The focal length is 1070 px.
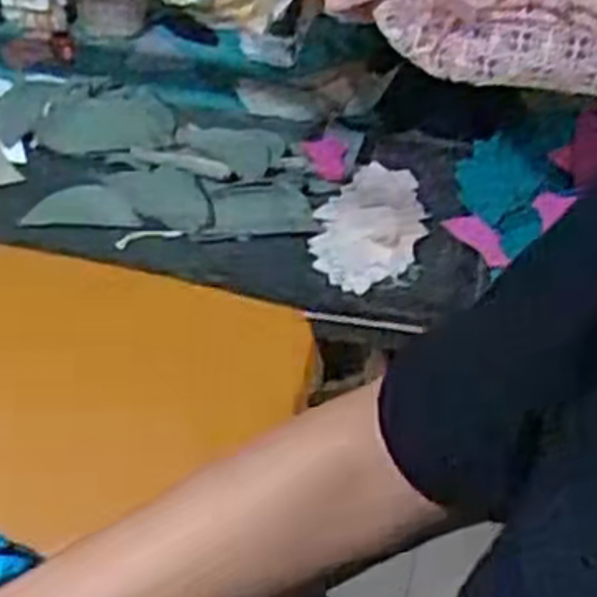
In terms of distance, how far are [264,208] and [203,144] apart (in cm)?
9.1

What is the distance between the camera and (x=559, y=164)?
3.340ft

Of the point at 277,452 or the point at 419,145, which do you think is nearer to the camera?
the point at 277,452

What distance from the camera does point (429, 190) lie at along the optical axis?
102.5 cm

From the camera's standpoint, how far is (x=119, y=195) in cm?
102.7

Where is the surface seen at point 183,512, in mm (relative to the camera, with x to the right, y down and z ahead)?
(-45, 85, 438)

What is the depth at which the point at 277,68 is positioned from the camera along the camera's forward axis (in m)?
1.150

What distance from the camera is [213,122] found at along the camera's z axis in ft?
3.477

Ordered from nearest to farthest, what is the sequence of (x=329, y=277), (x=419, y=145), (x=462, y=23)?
(x=462, y=23), (x=329, y=277), (x=419, y=145)

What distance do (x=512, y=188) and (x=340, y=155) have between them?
172 mm

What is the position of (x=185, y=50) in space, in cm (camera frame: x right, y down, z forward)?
(-12.2, -27.1, 117.8)

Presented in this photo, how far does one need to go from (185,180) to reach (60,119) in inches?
6.72

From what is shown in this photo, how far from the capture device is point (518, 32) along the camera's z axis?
73.8cm

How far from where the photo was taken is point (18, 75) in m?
1.142

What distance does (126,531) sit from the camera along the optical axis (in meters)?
0.439

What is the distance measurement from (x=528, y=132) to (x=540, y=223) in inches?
4.97

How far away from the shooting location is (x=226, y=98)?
1.116 m

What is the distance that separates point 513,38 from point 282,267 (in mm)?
316

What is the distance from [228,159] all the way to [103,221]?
0.130 metres

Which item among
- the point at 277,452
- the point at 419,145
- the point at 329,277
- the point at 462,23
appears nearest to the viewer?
the point at 277,452

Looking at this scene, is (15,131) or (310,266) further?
(15,131)

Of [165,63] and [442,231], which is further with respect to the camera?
[165,63]

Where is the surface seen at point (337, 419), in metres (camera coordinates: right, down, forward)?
(0.016, 0.050, 0.443)
